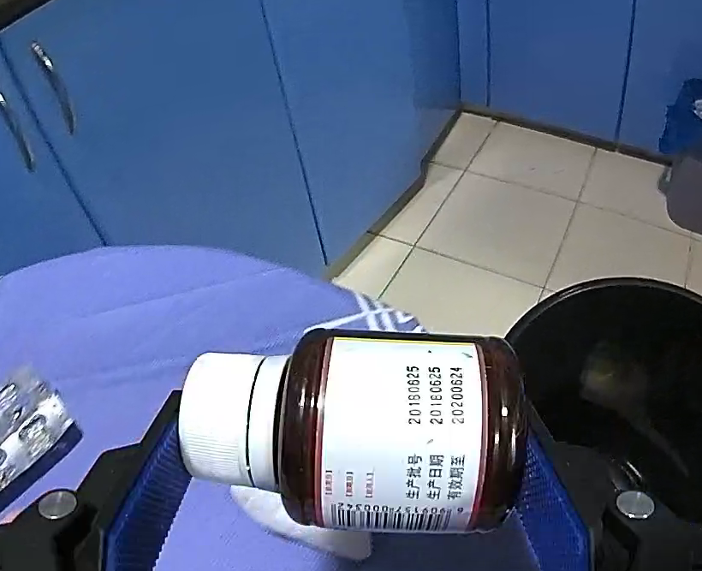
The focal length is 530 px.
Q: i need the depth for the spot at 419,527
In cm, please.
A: 9.3cm.
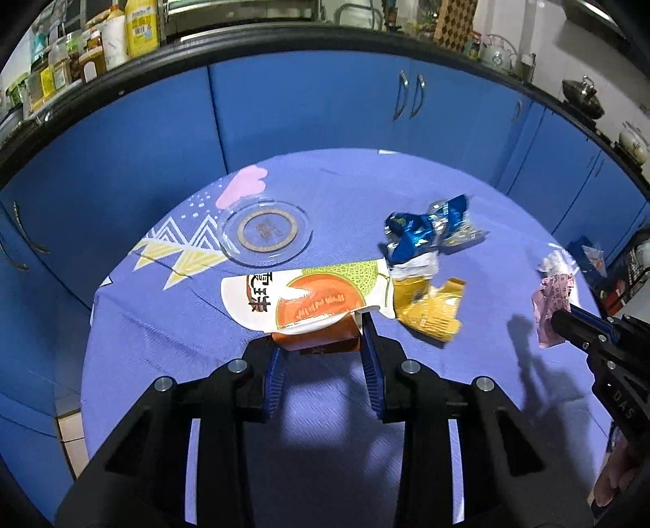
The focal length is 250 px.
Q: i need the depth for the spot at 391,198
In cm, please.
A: 27.0cm.
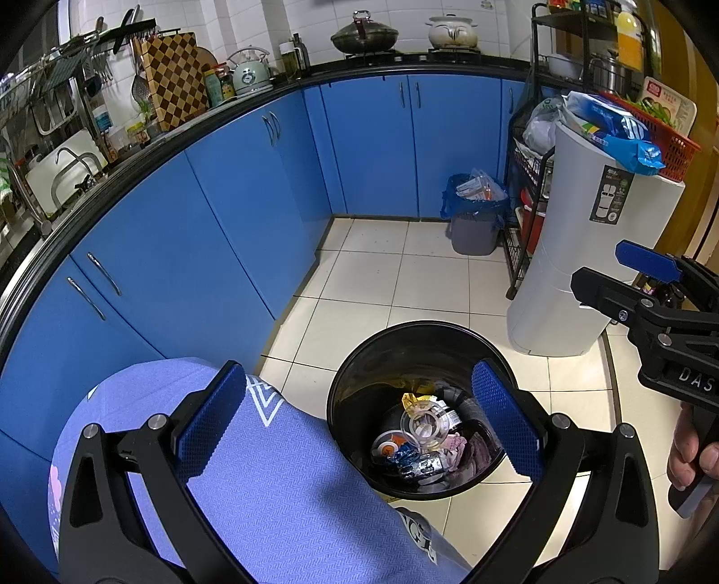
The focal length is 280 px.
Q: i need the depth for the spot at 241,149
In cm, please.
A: 68.9cm.
